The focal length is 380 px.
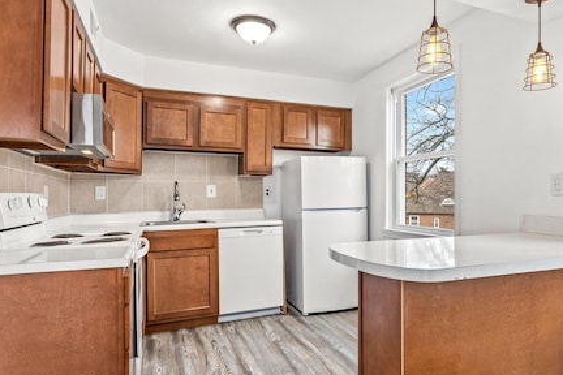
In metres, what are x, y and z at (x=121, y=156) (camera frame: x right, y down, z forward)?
(-1.29, -0.24, 3.28)

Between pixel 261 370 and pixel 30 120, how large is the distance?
1.84m

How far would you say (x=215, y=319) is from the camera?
333cm

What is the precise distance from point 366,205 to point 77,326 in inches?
111

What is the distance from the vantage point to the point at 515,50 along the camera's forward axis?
2.15m

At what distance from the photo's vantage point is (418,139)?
3257 mm

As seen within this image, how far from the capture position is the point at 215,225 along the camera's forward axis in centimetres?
335

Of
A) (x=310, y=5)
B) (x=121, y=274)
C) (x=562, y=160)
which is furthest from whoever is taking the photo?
(x=310, y=5)

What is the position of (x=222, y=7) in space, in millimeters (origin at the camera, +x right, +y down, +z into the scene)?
(-376, -1178, 2605)

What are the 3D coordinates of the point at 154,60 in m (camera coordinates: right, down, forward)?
(-1.10, -1.11, 3.53)

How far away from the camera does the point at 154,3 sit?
8.52ft

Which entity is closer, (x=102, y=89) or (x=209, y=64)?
(x=102, y=89)

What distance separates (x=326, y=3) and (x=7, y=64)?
182cm

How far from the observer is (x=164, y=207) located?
12.4 feet

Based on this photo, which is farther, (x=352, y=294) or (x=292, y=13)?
(x=352, y=294)

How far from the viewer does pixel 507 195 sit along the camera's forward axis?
218cm

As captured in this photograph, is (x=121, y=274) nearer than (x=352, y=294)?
Yes

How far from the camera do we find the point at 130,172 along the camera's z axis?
3395 millimetres

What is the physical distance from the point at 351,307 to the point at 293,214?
3.50 feet

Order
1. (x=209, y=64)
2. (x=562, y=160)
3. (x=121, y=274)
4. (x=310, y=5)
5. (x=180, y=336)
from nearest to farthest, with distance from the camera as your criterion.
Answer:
(x=121, y=274)
(x=562, y=160)
(x=310, y=5)
(x=180, y=336)
(x=209, y=64)

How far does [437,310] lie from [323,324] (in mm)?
2073

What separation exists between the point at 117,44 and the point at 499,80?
2.87 metres

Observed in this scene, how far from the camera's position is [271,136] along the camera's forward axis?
3.83 metres
